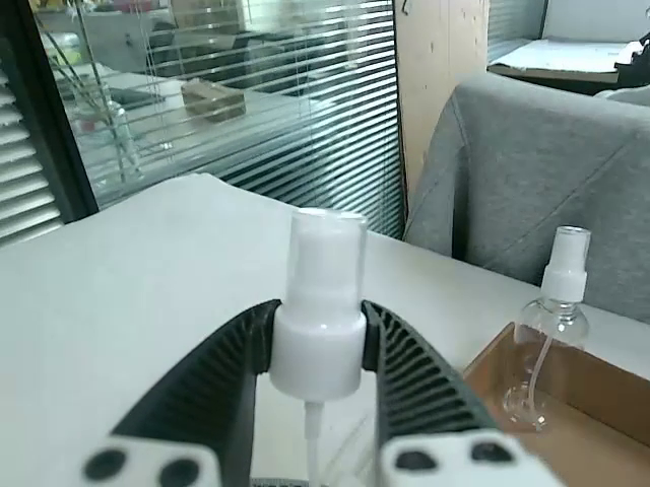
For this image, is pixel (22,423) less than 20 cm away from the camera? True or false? false
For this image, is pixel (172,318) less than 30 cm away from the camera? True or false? false
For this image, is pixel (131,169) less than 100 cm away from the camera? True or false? true
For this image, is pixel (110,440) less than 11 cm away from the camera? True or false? true
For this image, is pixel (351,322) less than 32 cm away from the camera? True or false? true
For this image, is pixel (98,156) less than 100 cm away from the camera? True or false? true
